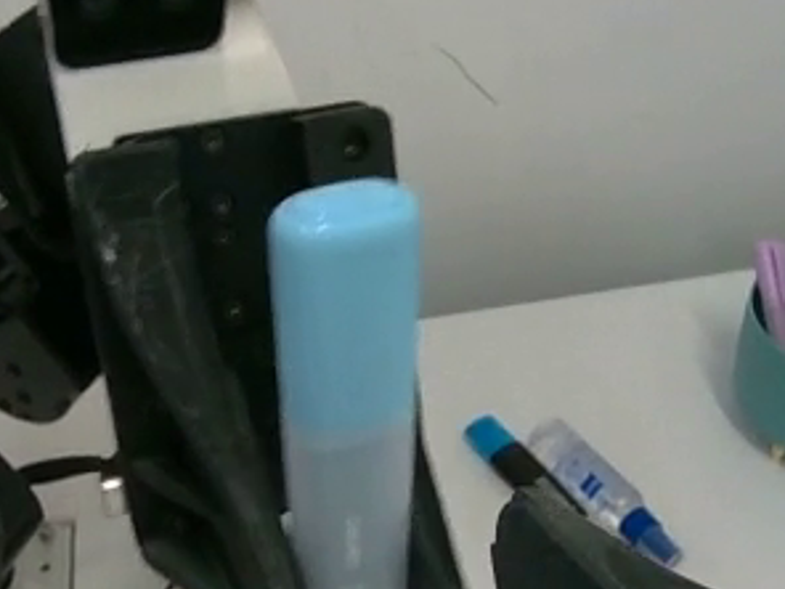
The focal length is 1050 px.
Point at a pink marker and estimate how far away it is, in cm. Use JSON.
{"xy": [778, 295], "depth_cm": 69.0}
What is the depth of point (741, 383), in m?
0.711
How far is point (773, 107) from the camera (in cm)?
88.0
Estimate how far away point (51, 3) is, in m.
0.229
